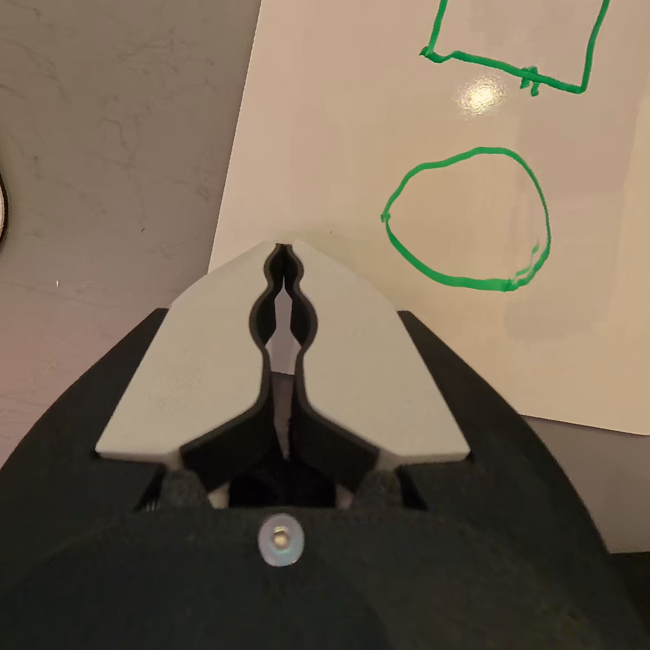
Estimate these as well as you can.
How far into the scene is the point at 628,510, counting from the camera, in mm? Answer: Looks like 217 mm.
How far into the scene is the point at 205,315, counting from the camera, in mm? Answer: Looks like 90 mm.
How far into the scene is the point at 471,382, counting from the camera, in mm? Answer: Looks like 82 mm.
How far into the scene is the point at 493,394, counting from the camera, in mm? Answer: Looks like 80 mm.
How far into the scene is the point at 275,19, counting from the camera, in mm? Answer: Looks like 119 mm.
